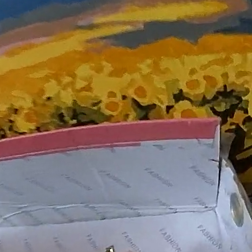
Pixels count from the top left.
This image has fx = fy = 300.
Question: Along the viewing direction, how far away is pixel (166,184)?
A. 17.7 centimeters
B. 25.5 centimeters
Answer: A

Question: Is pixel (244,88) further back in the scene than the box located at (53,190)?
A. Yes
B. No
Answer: B

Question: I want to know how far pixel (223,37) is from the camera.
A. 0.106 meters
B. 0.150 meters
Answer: B

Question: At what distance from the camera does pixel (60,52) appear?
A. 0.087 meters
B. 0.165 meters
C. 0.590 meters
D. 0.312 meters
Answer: B

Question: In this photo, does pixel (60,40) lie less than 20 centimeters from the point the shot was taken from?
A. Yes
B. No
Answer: A

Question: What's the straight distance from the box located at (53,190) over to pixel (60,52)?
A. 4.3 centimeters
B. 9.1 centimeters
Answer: B

